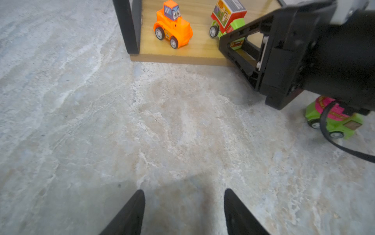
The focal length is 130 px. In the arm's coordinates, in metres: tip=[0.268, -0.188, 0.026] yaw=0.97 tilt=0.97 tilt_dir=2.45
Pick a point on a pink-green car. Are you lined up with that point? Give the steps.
Pink-green car: pixel (334, 120)
Going straight down, the gripper lands at: (180, 196)
Gap right in the picture ≈ 0.160 m
Gap up in the picture ≈ 0.065 m
Picture right, in the arm's axes = (cos(yaw), sin(yaw)) = (cos(0.97), sin(0.97)) = (0.565, 0.825)
Picture up, in the arm's axes = (-sin(yaw), cos(yaw)) = (-0.825, 0.565)
Move = gap right × picture right + gap up × picture up = 0.160 × (0.565, 0.825) + 0.065 × (-0.825, 0.565) = (0.037, 0.169) m
New position = tip + move = (0.268, -0.188) + (0.037, 0.169) = (0.305, -0.019) m
Length of the move = √(0.037² + 0.169²) = 0.173 m
Lined up (within 0.02 m)? 0.173 ≥ 0.02, so no
